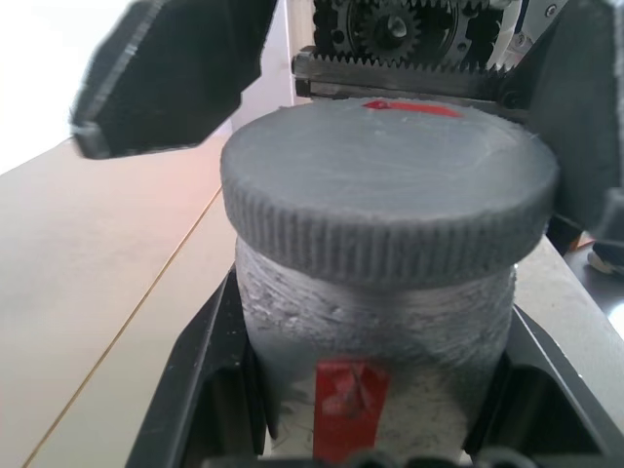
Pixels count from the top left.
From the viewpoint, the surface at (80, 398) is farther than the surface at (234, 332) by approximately 18.8cm.
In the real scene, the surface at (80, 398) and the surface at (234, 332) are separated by 25.3cm, point to point.
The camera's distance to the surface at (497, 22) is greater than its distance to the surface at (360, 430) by 3.9cm.
